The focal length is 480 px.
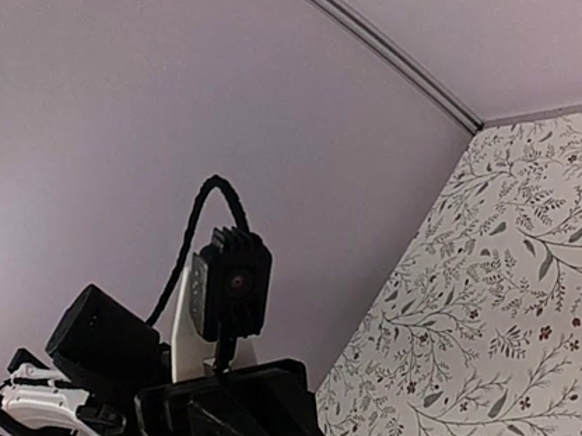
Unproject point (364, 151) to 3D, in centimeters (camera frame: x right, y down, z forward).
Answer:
(13.2, -12.1, 85.6)

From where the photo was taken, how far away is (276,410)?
0.227 meters

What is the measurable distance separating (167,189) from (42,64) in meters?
0.313

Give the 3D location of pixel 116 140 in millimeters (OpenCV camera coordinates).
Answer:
(-290, -130, 754)

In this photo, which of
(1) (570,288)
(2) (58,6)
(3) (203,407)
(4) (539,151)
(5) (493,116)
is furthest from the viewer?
(5) (493,116)

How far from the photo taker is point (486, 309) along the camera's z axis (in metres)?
0.545

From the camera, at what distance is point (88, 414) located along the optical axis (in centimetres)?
34.0

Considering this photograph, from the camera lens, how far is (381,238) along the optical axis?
867 millimetres

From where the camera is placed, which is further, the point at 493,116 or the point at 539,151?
the point at 493,116

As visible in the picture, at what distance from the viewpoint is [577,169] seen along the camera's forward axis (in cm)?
53.3

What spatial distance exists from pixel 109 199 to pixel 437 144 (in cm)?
60.7

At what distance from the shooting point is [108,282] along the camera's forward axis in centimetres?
75.6

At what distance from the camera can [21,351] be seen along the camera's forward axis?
0.491 metres

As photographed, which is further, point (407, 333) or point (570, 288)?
point (407, 333)

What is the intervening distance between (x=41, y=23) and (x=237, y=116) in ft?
1.292

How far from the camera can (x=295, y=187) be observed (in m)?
0.828

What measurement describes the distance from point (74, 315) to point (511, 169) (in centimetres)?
62.9

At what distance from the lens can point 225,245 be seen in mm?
225

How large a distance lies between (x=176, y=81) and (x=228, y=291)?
0.627 metres

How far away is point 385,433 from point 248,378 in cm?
41.2

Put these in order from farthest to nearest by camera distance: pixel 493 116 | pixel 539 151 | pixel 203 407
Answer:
pixel 493 116 > pixel 539 151 > pixel 203 407

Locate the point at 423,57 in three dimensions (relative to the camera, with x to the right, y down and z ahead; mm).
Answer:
(233, -295, 815)

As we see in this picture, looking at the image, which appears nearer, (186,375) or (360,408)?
(186,375)
